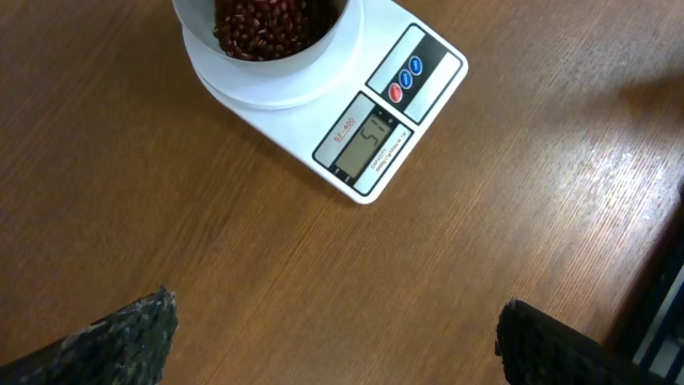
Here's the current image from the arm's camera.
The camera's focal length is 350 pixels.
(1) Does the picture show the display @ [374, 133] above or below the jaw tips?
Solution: The display @ [374, 133] appears above the jaw tips in the picture.
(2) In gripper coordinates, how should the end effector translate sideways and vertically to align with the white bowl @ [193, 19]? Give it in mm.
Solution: Move 103 mm left and 75 mm up.
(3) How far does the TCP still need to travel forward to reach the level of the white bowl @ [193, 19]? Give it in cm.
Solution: About 20 cm along the axis.
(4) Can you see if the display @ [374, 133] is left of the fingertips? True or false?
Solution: false
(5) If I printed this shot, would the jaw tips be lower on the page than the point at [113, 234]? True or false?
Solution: True.
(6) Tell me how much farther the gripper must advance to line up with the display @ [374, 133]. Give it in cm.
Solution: Roughly 20 cm ahead of the tips.
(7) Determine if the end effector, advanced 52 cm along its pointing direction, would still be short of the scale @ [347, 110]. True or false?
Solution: false
